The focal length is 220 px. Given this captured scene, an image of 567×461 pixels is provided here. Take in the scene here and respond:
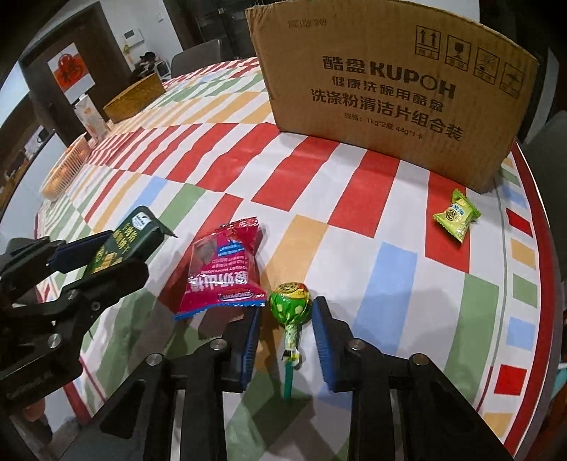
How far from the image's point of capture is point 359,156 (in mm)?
187

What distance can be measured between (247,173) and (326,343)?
0.171m

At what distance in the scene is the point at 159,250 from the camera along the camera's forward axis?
0.177 metres

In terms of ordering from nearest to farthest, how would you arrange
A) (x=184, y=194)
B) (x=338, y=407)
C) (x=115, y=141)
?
(x=338, y=407)
(x=184, y=194)
(x=115, y=141)

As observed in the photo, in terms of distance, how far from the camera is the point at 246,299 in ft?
0.364

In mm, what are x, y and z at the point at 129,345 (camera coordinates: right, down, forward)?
(-133, 86, 136)

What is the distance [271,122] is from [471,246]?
25.4cm

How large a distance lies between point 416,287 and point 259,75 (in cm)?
49.5

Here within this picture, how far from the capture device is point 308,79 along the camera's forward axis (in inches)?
5.85

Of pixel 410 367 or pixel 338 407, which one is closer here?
pixel 410 367

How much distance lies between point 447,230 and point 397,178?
6.5 cm

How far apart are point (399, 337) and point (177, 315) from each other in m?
0.132

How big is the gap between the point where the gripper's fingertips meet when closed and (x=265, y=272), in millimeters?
30

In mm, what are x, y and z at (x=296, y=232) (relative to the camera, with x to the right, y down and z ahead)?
(7, -9, 159)

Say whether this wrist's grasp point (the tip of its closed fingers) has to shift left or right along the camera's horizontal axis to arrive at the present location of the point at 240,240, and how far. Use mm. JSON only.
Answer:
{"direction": "left", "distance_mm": 31}

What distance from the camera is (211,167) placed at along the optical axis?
219 mm

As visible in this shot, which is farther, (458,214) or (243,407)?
(458,214)

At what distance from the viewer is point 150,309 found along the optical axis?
5.90 inches

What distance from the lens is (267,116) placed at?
254mm

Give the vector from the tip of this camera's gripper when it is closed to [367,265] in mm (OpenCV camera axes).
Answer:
(52, -22, 8)

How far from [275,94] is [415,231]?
0.586 feet

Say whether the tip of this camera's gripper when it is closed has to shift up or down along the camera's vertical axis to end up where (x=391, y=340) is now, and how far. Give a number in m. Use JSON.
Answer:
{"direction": "down", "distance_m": 0.021}

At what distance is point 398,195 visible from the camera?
0.159 meters

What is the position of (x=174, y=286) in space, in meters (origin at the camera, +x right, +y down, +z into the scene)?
(-0.090, 0.033, 0.156)

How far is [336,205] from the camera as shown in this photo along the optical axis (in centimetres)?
16.5

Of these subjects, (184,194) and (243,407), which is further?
(184,194)

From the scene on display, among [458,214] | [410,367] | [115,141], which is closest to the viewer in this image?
[410,367]
